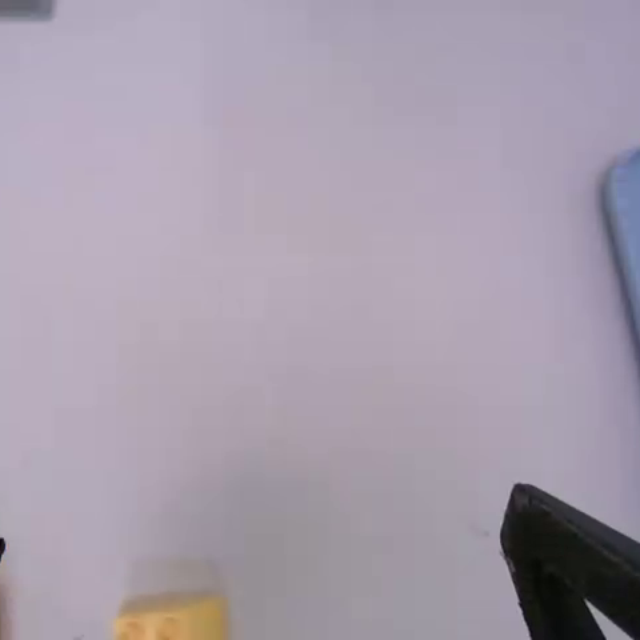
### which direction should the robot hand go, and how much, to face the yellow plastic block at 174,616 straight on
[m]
left: 0.032 / down: 0.135

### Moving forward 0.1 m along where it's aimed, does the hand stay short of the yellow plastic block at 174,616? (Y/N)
N

